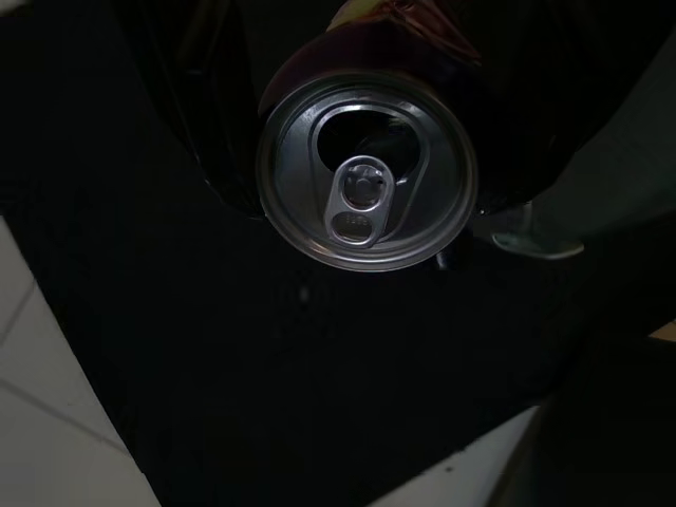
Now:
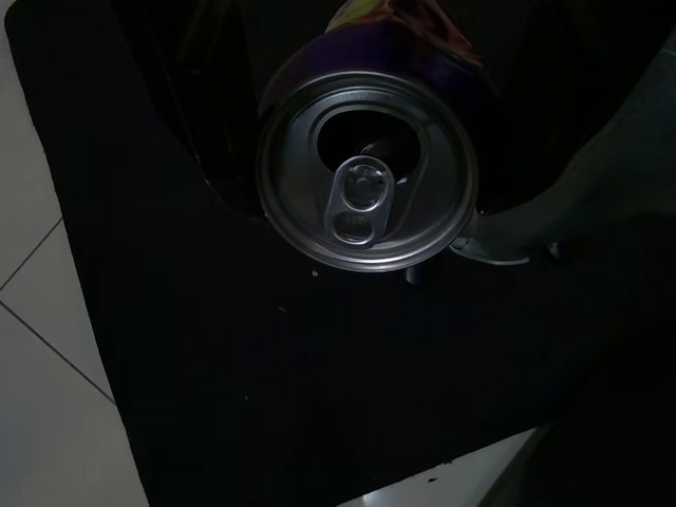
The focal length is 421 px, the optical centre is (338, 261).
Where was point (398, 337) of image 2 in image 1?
[394, 337]
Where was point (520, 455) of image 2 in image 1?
[528, 432]
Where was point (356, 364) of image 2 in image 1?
[357, 371]
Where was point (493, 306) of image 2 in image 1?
[483, 292]
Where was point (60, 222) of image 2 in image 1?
[30, 274]
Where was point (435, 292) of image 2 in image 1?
[424, 287]
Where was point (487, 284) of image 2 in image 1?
[474, 271]
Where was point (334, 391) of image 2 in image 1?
[339, 400]
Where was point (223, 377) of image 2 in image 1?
[226, 405]
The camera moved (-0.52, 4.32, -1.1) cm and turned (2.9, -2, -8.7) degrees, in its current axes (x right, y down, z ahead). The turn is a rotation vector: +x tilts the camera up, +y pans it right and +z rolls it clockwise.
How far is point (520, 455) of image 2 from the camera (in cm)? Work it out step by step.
Same point in image 1: (528, 432)
Lens distortion: small
Without the rotation = (528, 432) rotated by (-2.9, 2, 8.7) degrees = (520, 490)
Disparity in y = 490 − 455 = 35 px
Pixels from centre = 490 − 261 = 229 px
Depth = (focal length × move down − pixels from centre × move ahead) ÷ disparity = (421 × 4.32 − 229 × (-1.1)) ÷ 35 = (1818.72 − (-251.9)) ÷ 35 = 2070.62 ÷ 35 = 59.2 cm
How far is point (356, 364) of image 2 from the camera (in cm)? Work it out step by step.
Same point in image 1: (357, 371)
Lens distortion: small
Without the rotation = (357, 371) rotated by (-2.9, 2, 8.7) degrees = (353, 397)
Disparity in y = 397 − 364 = 33 px
Pixels from centre = 397 − 261 = 136 px
Depth = (focal length × move down − pixels from centre × move ahead) ÷ disparity = (421 × 4.32 − 136 × (-1.1)) ÷ 33 = (1818.72 − (-149.6)) ÷ 33 = 1968.32 ÷ 33 = 59.6 cm
